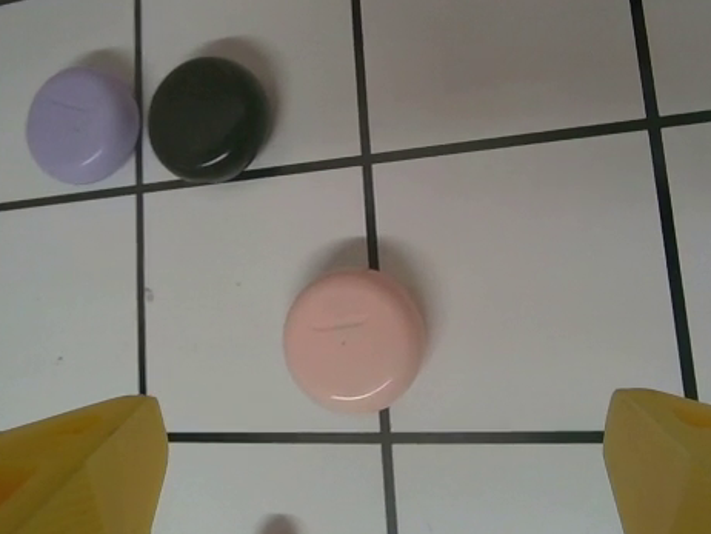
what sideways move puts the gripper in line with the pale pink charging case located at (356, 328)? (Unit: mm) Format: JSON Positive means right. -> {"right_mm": -7}
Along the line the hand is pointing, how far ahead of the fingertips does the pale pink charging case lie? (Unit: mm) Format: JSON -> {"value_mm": 93}
